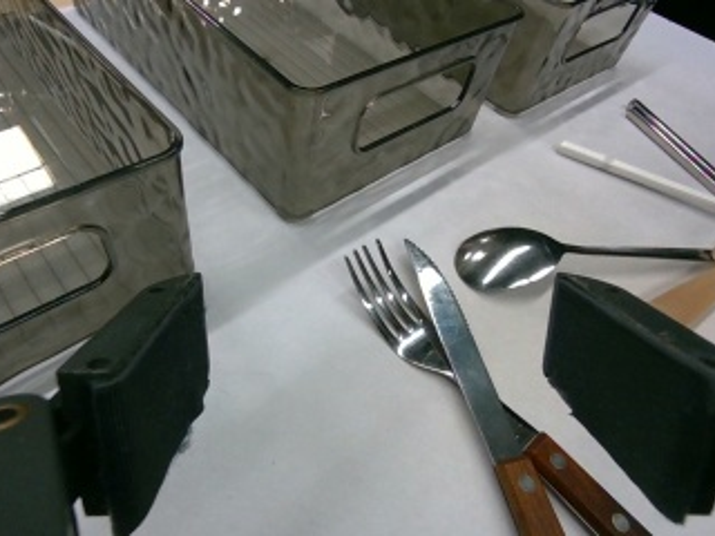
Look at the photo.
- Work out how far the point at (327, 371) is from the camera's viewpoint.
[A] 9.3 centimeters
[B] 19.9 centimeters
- B
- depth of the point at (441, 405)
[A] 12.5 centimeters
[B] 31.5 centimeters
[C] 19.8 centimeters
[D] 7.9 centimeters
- C
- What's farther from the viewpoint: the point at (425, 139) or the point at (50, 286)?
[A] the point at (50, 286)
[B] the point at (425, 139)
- B
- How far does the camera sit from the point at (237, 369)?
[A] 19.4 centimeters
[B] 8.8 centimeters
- A
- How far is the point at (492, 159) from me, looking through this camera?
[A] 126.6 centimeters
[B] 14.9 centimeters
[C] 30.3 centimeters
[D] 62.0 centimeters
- C
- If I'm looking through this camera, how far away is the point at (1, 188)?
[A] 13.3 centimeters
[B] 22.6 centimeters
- B
